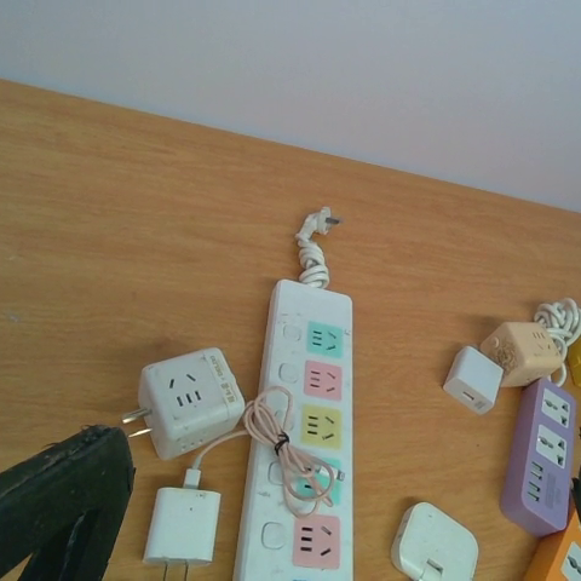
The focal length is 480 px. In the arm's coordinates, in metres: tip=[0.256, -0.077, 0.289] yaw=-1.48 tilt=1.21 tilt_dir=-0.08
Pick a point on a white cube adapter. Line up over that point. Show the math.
White cube adapter: pixel (189, 402)
Spot straight below the gripper: below the picture
Error right in the picture ≈ -0.022 m
Error up in the picture ≈ 0.115 m
Picture right, in the arm's axes = (cos(yaw), sin(yaw)) = (cos(-1.48), sin(-1.48)) = (0.091, -0.996)
Picture up, in the arm's axes = (-sin(yaw), cos(yaw)) = (0.996, 0.091)
Move = error right * picture right + error up * picture up = -0.022 * (0.091, -0.996) + 0.115 * (0.996, 0.091) = (0.113, 0.032) m
New position = tip + move = (0.256, -0.077) + (0.113, 0.032) = (0.369, -0.045) m
Distance to move = sqrt(0.113^2 + 0.032^2) = 0.117 m
Lined up before the move (within 0.02 m)? 0.117 >= 0.02, so no
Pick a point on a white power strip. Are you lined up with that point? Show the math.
White power strip: pixel (308, 437)
Spot straight below the gripper: below the picture
Error right in the picture ≈ 0.073 m
Error up in the picture ≈ 0.120 m
Picture right, in the arm's axes = (cos(yaw), sin(yaw)) = (cos(-1.48), sin(-1.48)) = (0.091, -0.996)
Picture up, in the arm's axes = (-sin(yaw), cos(yaw)) = (0.996, 0.091)
Move = error right * picture right + error up * picture up = 0.073 * (0.091, -0.996) + 0.120 * (0.996, 0.091) = (0.126, -0.062) m
New position = tip + move = (0.256, -0.077) + (0.126, -0.062) = (0.382, -0.139) m
Distance to move = sqrt(0.126^2 + (-0.062)^2) = 0.140 m
Lined up (within 0.02 m)? 0.140 >= 0.02, so no
